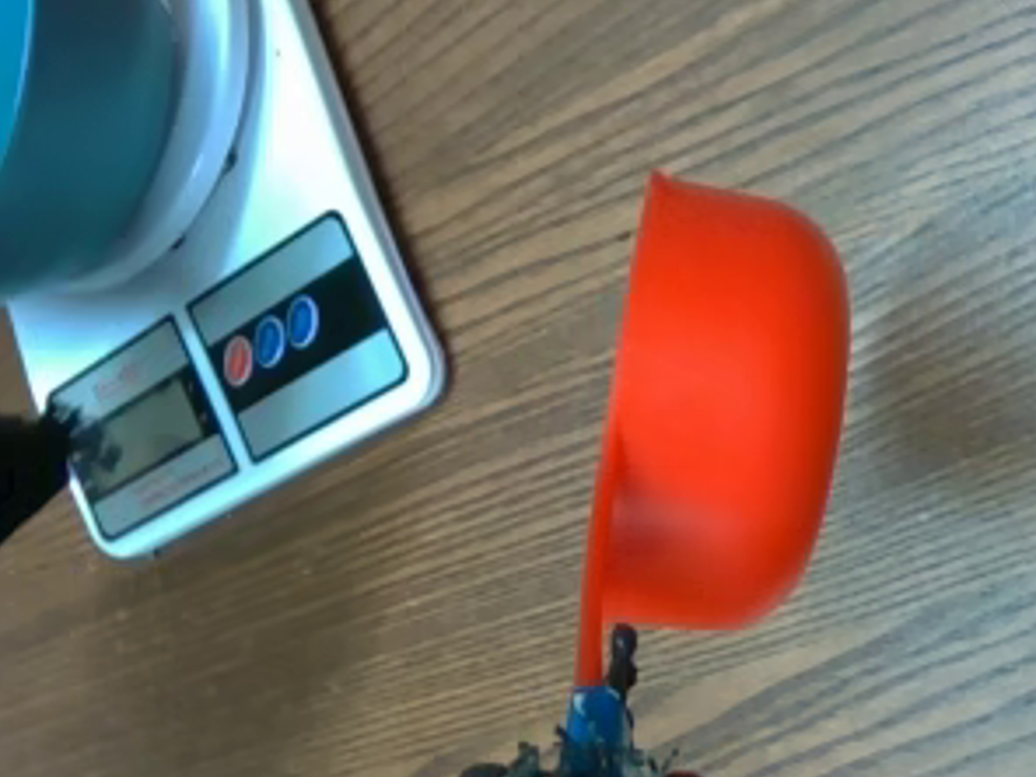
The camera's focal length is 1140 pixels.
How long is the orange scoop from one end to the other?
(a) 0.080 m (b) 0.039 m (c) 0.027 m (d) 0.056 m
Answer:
d
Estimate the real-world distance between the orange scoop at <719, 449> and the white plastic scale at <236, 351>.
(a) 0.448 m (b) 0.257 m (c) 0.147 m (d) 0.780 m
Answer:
b
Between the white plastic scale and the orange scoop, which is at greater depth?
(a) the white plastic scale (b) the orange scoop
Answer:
a
